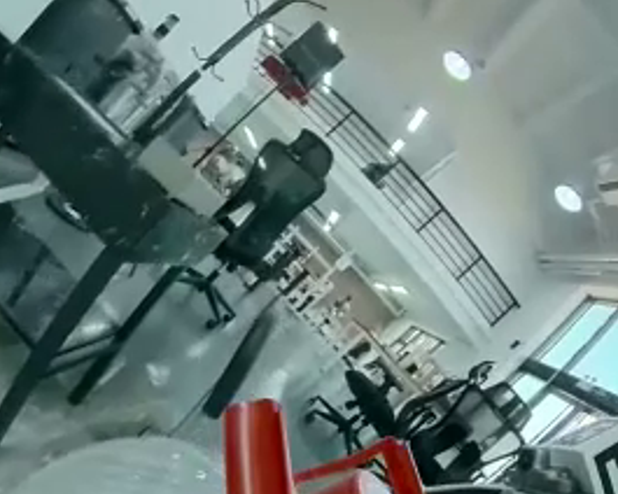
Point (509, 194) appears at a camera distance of 22.4 ft.
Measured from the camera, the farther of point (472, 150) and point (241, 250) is point (472, 150).
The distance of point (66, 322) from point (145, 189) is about 1.1 ft.
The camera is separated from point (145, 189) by 2.0 ft.
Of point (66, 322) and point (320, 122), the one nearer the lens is point (66, 322).
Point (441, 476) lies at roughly 6.1 ft from the camera.
